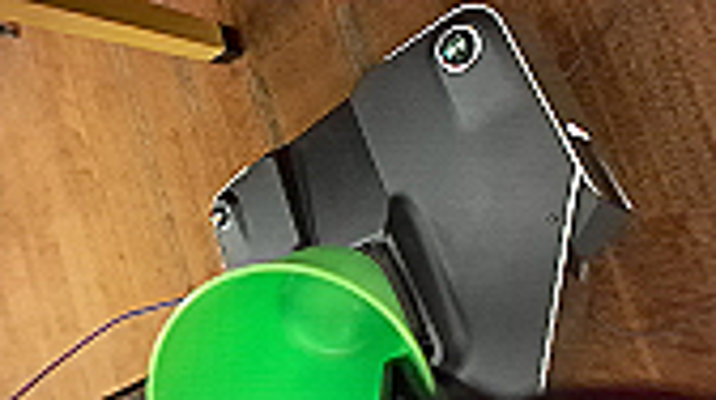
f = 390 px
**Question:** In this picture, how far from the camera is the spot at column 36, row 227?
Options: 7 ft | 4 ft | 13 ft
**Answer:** 7 ft

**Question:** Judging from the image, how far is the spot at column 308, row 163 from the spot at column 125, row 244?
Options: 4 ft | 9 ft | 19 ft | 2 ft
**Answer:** 4 ft

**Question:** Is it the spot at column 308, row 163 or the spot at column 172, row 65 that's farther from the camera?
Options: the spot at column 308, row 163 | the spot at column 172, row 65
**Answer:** the spot at column 172, row 65

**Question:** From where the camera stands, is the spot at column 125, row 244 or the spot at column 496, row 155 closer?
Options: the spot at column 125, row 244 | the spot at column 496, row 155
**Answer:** the spot at column 496, row 155

